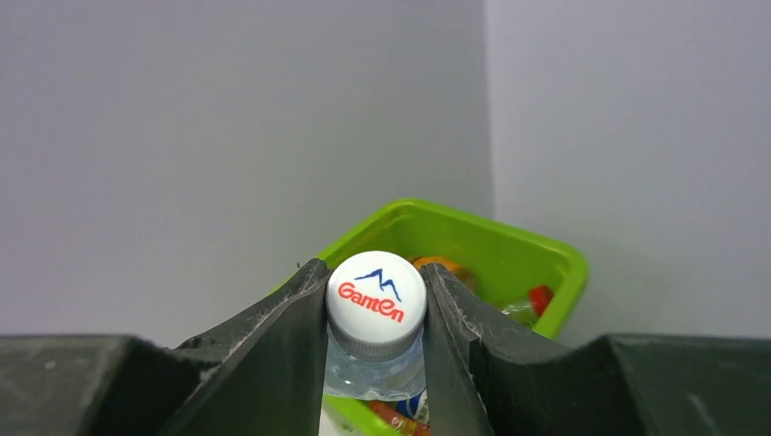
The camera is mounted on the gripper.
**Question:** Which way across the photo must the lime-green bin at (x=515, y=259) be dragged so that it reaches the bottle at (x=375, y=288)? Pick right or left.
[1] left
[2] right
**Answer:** 1

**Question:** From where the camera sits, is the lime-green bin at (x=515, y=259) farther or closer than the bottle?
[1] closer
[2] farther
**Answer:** 2

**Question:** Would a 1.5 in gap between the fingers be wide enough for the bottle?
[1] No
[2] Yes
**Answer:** 2

